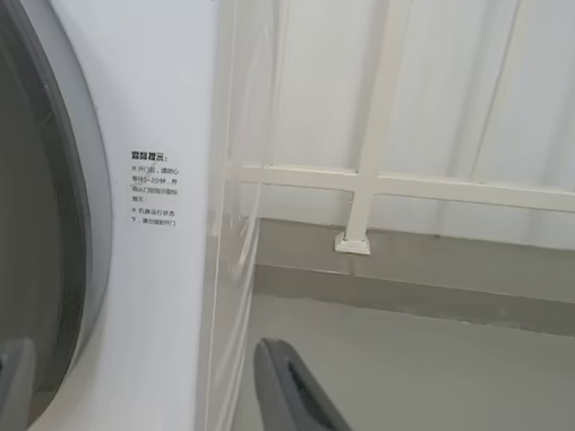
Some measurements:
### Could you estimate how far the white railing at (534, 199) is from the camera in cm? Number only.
133.1

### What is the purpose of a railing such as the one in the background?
Preventing people from falling

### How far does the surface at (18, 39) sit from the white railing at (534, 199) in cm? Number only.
123.0

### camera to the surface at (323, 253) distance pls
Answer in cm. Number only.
134.3

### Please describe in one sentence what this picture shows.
The picture shows part of a white front-loading appliance with printed Chinese text beside a pale railing, with dark gripper tips at the lower edge.

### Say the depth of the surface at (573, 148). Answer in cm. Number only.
136.4

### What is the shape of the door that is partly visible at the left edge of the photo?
The door appears to be round.

